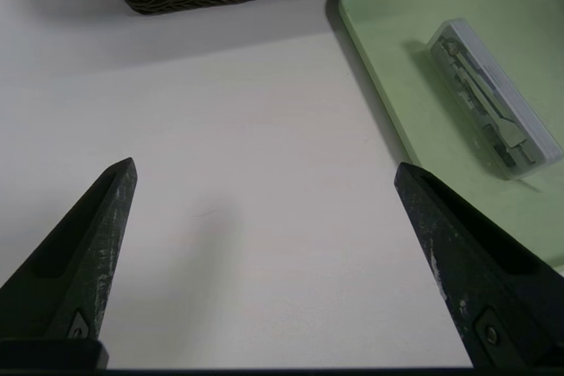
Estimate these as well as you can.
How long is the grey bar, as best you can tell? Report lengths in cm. 12.3 centimetres
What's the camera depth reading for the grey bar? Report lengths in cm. 23.9 centimetres
